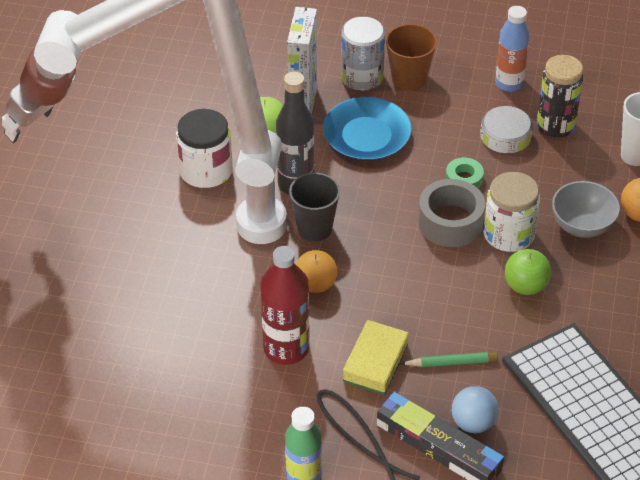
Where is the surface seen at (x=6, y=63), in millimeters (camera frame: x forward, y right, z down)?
(2887, -549, -309)

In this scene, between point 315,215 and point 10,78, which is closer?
point 315,215

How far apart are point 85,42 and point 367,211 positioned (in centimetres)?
59.2

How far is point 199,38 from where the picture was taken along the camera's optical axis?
2930 millimetres

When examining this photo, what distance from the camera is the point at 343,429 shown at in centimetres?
236.5

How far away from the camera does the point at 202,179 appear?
266.6 cm

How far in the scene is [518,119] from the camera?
274.2 centimetres

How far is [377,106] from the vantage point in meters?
2.794

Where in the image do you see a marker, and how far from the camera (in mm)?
(453,359), 2437 mm

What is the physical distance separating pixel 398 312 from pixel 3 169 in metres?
0.709

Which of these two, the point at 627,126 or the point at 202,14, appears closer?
the point at 627,126

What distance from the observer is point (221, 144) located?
263.0cm

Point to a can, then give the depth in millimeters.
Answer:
(506, 129), 2726 millimeters

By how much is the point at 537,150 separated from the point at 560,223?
0.199 metres

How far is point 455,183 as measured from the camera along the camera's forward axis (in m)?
2.627

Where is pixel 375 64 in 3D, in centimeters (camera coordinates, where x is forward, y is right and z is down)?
(279.7, 9.4, -29.8)

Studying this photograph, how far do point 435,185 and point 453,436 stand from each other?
1.557ft

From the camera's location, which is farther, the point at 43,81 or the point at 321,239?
the point at 321,239

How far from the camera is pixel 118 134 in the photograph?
9.088ft
